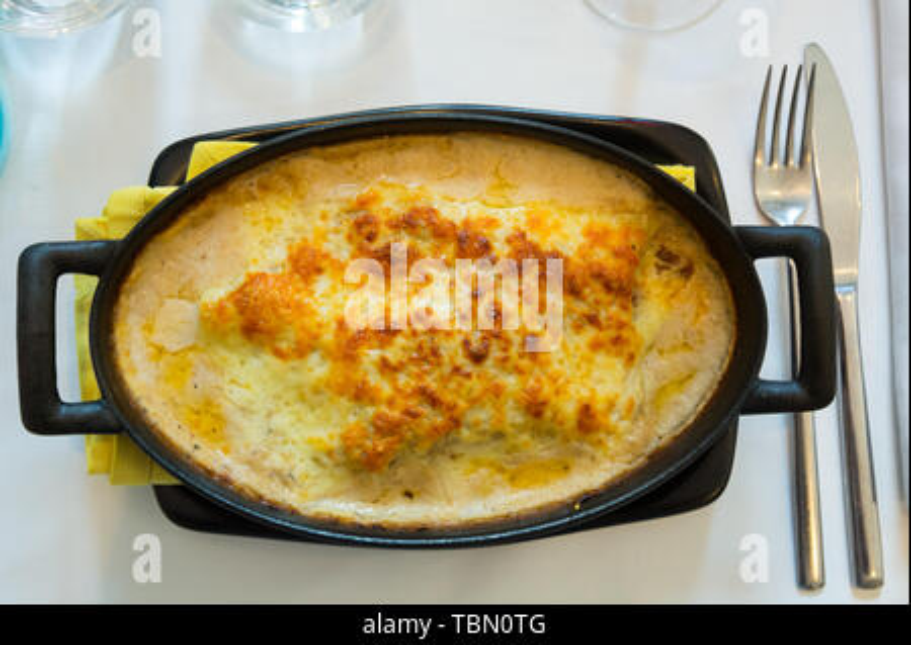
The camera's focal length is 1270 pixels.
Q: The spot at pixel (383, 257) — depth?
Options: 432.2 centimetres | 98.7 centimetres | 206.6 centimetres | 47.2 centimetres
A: 47.2 centimetres
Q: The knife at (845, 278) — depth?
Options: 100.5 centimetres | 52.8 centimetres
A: 52.8 centimetres
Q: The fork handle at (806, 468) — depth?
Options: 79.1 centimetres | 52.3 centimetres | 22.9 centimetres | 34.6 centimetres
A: 52.3 centimetres
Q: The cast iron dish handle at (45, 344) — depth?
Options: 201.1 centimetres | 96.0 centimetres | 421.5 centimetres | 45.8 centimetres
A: 45.8 centimetres
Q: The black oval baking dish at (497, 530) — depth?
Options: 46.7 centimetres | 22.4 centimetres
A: 46.7 centimetres
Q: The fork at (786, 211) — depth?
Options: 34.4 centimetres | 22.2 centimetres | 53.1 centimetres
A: 53.1 centimetres
